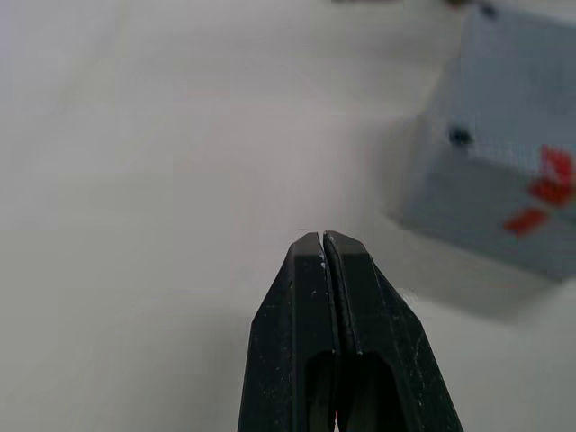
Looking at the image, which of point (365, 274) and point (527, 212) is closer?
point (365, 274)

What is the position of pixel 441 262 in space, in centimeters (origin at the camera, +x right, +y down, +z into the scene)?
(6.3, 1.9, 14.6)

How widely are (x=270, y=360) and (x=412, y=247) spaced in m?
0.108

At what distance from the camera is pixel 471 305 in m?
0.138

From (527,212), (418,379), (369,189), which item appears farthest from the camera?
(369,189)

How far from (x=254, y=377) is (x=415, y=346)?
1.07 inches

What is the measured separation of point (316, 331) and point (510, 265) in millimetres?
126

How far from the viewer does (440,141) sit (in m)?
0.115

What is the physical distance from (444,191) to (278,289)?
8.8 cm

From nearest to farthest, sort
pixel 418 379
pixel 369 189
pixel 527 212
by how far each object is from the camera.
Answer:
pixel 418 379 → pixel 527 212 → pixel 369 189

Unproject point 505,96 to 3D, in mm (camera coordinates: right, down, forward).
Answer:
(74, -41, 120)

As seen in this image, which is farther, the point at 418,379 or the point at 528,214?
the point at 528,214

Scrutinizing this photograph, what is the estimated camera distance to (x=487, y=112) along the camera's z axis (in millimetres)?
116

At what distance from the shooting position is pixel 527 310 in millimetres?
138

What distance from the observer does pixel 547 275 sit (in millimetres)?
146

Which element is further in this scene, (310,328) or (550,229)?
(550,229)

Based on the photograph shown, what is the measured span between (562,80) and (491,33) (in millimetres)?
31

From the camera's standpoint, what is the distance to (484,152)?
0.110 m

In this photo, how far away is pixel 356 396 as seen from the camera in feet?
0.201

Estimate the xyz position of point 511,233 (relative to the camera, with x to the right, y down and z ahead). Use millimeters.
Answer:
(86, 7, 136)

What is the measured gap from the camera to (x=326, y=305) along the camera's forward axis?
0.065m

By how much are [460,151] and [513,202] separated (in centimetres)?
3.0

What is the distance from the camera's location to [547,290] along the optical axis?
14.2 centimetres
